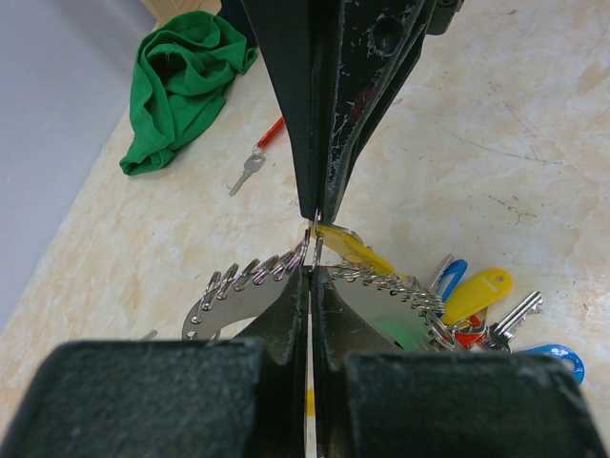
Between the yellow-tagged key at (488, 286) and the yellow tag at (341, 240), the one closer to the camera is the yellow tag.
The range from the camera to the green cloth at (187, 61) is forty-three centimetres.
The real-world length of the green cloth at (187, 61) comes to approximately twenty-four centimetres.
